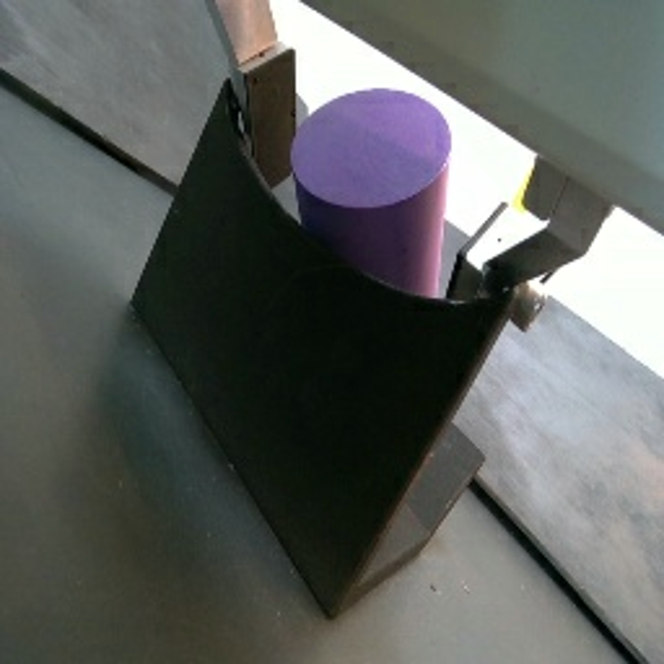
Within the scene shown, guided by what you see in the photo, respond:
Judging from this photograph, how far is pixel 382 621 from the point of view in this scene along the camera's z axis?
0.375 ft

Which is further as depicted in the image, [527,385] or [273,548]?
[527,385]

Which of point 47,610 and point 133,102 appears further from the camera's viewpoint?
point 133,102

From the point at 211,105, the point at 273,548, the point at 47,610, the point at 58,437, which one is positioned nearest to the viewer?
the point at 47,610

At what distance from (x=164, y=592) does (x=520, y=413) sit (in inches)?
12.41

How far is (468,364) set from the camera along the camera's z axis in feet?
0.309

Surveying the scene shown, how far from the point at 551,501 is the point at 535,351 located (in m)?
0.115

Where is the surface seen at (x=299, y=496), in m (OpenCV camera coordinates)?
(-0.007, 0.034, 0.112)

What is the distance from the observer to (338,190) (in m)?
0.115

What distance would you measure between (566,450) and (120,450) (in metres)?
0.323

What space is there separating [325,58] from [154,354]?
663 mm

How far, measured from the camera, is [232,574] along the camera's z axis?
0.301ft

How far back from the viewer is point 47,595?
6.3 cm

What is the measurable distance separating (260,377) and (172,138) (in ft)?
1.057

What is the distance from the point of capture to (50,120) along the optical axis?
0.959 ft

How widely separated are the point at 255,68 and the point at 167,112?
0.940 ft

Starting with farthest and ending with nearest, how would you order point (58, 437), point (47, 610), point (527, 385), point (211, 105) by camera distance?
point (211, 105), point (527, 385), point (58, 437), point (47, 610)

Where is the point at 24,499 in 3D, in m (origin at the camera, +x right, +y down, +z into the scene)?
(-0.054, 0.022, 0.072)

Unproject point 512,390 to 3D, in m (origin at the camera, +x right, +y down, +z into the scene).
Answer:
(0.159, 0.035, 0.341)

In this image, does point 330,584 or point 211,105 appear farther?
point 211,105

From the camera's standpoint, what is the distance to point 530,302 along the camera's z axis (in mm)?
93

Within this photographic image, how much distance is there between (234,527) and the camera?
0.104 metres

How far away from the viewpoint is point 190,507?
99mm
